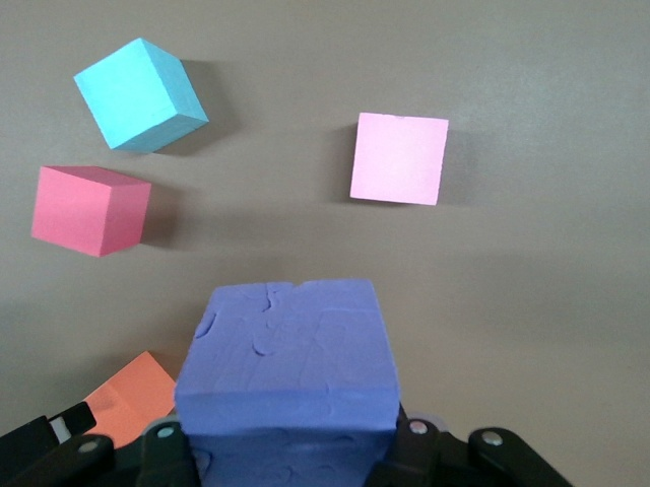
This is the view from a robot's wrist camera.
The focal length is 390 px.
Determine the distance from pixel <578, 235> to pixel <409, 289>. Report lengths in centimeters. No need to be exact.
15 centimeters
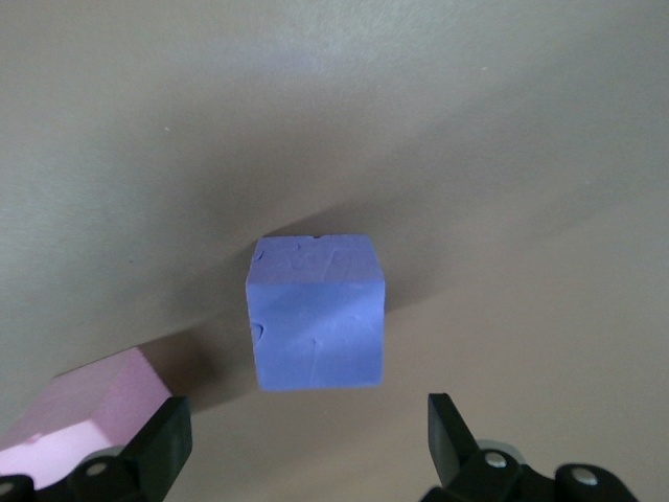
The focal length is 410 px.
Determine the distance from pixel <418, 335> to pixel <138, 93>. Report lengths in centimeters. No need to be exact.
21 centimeters
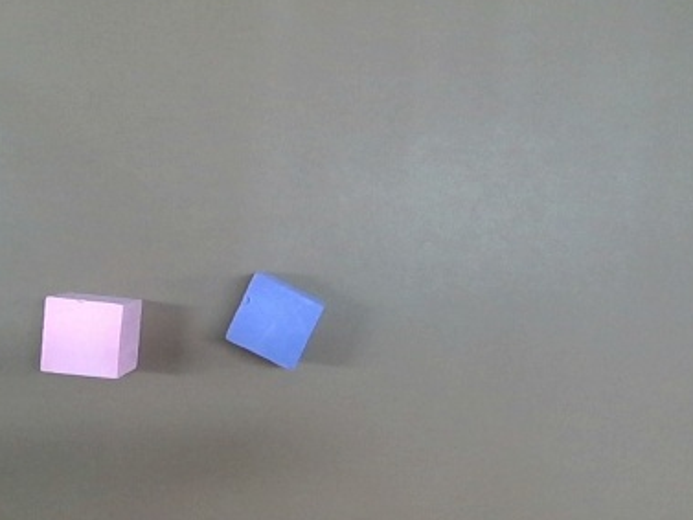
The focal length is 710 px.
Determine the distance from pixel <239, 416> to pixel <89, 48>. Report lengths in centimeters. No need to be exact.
34 centimeters
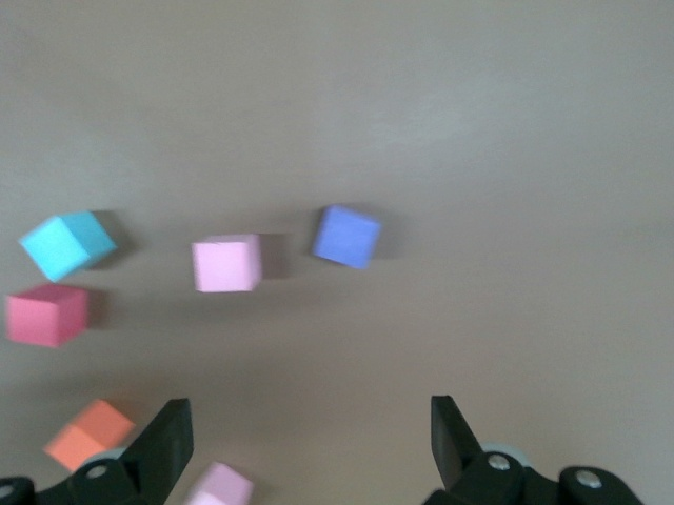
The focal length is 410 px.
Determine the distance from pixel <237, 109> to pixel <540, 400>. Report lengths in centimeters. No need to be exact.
57 centimeters
